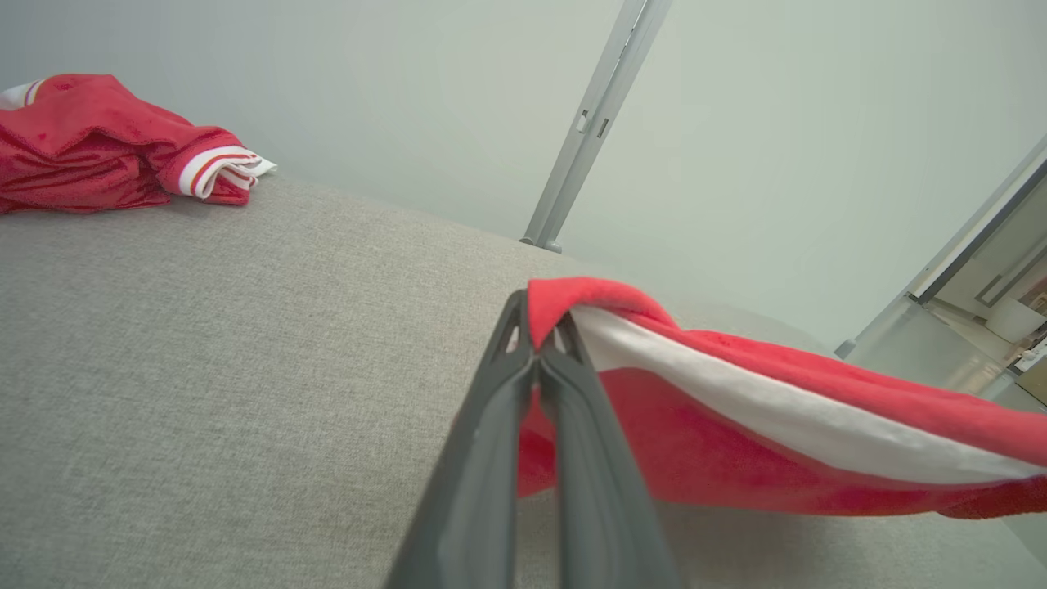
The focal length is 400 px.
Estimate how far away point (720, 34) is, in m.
0.66
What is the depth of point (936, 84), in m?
0.75
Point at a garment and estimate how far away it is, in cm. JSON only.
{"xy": [100, 152], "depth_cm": 22.5}
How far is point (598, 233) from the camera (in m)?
0.84
